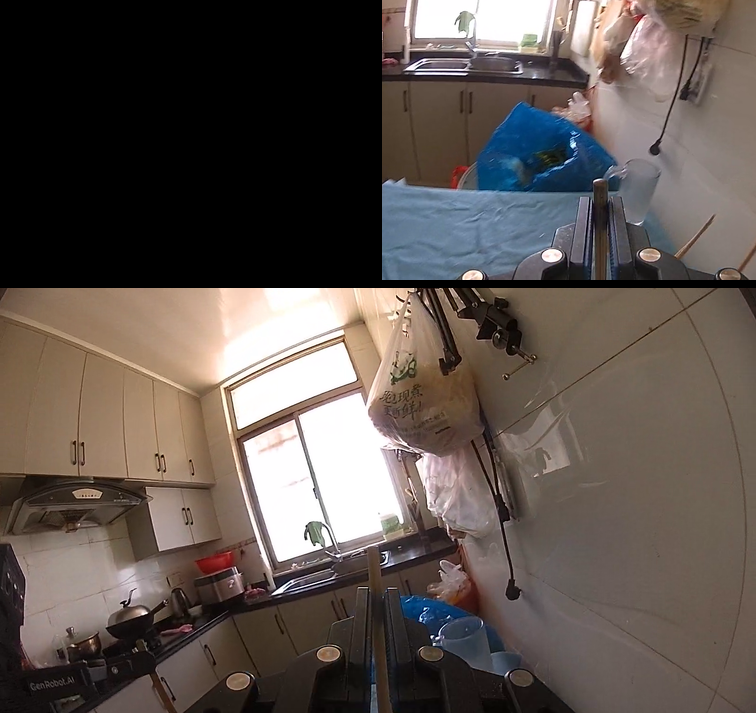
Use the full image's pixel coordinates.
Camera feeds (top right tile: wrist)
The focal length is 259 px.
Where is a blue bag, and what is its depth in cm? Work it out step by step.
Pixel: (540, 155)
Opposite edges: (485, 145), (606, 150)
Apparent size = sqrt((606 - 485)^2 + (150 - 145)^2) = 121 px
True size ≈ 40.7 cm
Distance = focal length * true size / apparent size = 259 * 40.7 / 121 = 87.1 cm
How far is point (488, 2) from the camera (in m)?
1.640
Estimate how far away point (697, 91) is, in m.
0.644
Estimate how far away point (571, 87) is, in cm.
149.7
